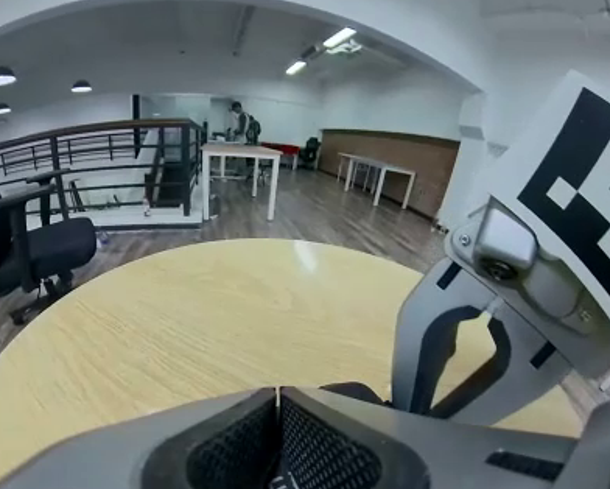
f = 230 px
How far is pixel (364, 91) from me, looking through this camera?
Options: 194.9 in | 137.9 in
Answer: 194.9 in
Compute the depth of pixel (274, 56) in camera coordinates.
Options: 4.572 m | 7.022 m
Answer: 4.572 m
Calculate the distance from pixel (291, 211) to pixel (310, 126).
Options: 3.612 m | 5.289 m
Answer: 3.612 m
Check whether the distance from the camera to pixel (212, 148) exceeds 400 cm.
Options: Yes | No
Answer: No
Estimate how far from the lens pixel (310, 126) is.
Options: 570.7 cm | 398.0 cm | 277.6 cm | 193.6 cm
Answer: 570.7 cm
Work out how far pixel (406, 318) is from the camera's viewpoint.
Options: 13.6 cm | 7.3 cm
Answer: 13.6 cm
